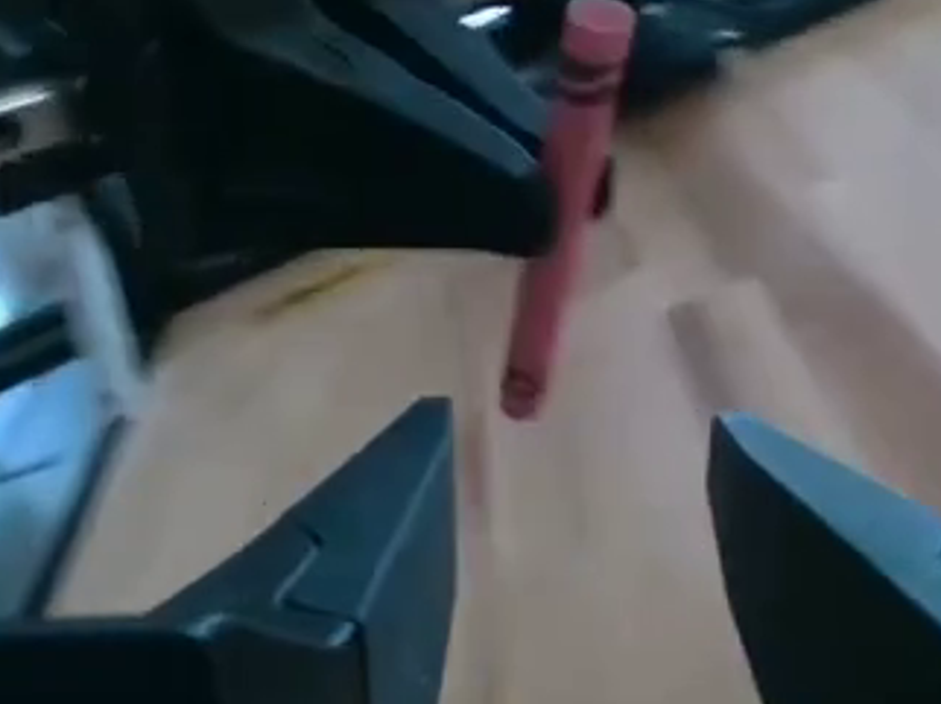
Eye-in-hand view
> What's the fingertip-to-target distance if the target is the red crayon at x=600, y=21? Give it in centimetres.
roughly 5.3 cm
